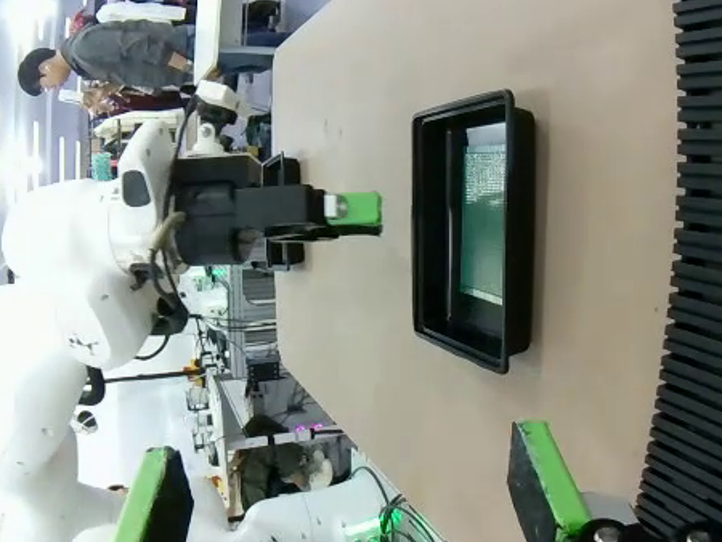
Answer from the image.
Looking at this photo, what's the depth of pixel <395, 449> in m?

The image puts pixel <395, 449> at a depth of 0.63m.

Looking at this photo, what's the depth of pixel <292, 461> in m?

The image puts pixel <292, 461> at a depth of 3.08m.

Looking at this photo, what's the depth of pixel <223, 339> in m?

The image puts pixel <223, 339> at a depth of 2.67m.

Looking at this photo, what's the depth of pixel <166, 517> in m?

The image puts pixel <166, 517> at a depth of 0.11m.

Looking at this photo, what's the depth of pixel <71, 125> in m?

The image puts pixel <71, 125> at a depth of 6.35m.

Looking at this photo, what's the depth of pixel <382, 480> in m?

The image puts pixel <382, 480> at a depth of 1.02m.

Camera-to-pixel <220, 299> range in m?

The camera is separated from pixel <220, 299> by 2.60m.

